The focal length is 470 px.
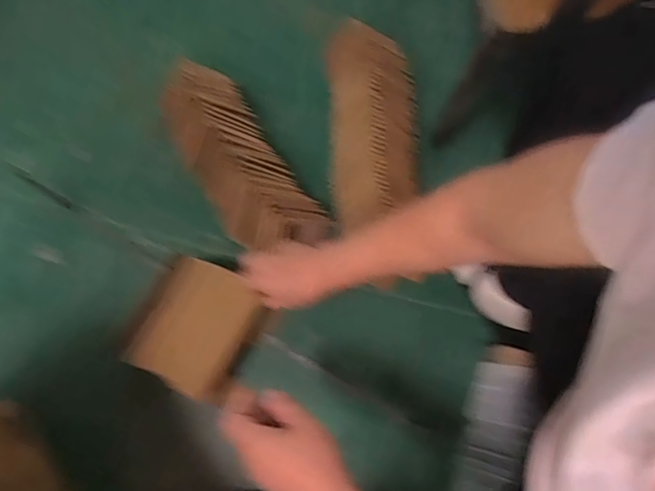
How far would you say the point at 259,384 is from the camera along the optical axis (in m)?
0.67

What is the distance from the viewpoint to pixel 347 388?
0.67 metres

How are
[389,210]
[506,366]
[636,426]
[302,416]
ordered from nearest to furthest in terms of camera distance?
1. [636,426]
2. [302,416]
3. [506,366]
4. [389,210]

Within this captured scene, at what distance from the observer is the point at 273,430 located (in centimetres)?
41.1

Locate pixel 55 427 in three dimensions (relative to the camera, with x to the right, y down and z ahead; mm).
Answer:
(-384, 257, 670)

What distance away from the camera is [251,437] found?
1.335ft

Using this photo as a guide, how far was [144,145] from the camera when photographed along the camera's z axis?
0.77m

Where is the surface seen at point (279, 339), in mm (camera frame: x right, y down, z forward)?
(-71, 137, 692)

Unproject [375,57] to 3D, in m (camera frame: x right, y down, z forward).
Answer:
(0.071, -0.277, 0.699)

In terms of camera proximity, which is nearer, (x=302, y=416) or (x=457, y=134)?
(x=302, y=416)

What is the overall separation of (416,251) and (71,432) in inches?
22.41

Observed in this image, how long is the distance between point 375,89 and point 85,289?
0.54 meters

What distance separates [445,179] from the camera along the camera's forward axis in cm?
81.0

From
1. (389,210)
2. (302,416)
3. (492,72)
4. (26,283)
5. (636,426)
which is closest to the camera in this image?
(636,426)

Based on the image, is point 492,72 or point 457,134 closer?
point 492,72

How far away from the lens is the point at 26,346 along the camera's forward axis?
0.69 meters

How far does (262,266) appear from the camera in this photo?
578mm

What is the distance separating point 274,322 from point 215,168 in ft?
0.79

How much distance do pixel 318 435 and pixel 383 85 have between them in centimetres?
50.9

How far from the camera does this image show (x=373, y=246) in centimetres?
46.7

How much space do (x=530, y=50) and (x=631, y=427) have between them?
365 millimetres

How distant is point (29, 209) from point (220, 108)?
0.35m

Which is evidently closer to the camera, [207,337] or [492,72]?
[492,72]
